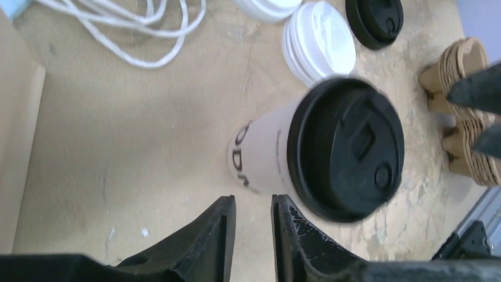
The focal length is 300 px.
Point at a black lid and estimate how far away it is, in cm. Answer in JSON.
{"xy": [346, 132], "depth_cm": 15.7}
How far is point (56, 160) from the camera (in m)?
0.192
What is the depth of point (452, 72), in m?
0.390
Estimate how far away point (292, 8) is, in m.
0.290
